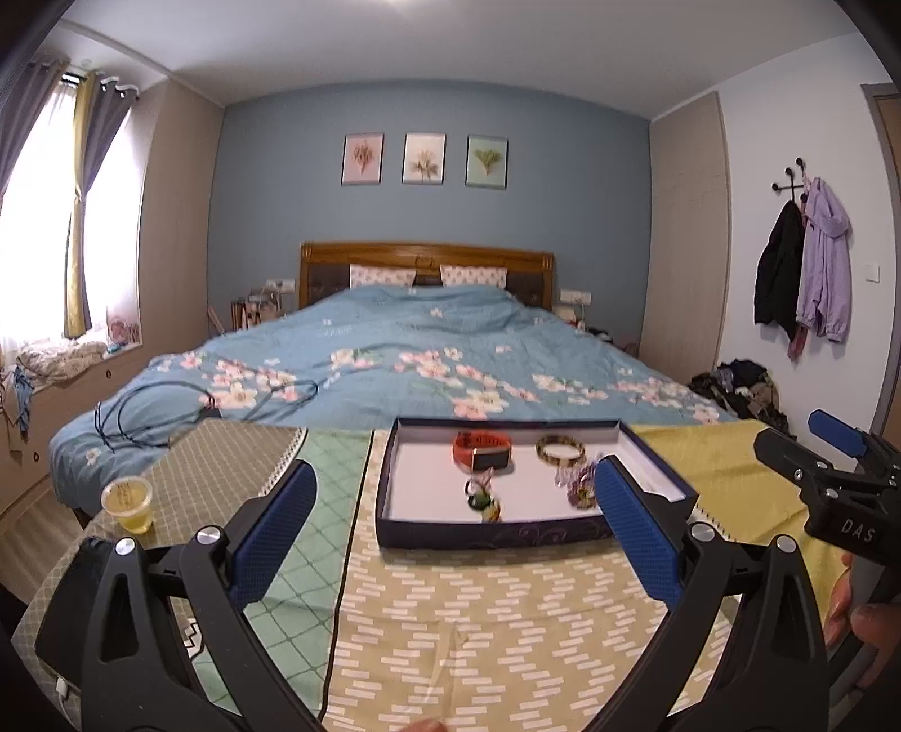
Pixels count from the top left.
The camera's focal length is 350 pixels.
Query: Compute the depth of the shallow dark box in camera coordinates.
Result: 29.1 cm
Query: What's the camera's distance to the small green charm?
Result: 29.5 cm
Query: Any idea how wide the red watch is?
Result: 6.3 cm
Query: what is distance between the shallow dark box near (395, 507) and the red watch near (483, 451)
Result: 11.1 cm
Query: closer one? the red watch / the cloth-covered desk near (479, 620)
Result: the cloth-covered desk
